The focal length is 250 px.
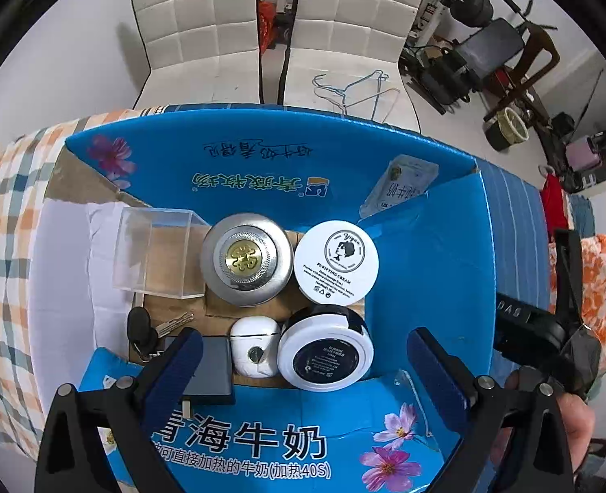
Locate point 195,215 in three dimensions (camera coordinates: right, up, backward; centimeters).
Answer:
(-7.8, 2.3, -16.8)

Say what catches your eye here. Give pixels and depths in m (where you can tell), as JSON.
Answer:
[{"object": "clear box", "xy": [155, 256]}, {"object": "blue milk carton", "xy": [432, 272], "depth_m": 0.173}, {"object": "silver tin", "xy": [247, 260], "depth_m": 0.168}, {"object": "white cream jar", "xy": [336, 262], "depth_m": 0.185}]

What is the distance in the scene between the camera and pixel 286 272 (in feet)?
0.572

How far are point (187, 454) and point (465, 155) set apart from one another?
295 millimetres

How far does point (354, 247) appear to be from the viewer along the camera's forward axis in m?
0.187

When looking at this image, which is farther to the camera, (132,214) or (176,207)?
(176,207)

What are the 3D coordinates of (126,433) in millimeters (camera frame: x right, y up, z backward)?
(-49, -50, -40)

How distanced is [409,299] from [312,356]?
92 millimetres

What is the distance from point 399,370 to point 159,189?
0.254 metres

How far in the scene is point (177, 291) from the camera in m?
0.209

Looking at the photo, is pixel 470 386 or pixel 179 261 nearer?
pixel 470 386

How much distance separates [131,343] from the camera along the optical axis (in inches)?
7.12

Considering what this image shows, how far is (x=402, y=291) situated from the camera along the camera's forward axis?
196mm

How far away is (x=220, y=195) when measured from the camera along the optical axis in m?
0.190

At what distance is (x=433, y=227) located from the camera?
0.574 ft

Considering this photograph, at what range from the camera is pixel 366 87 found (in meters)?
0.646

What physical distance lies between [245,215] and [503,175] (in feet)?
1.265

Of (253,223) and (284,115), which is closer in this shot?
(284,115)
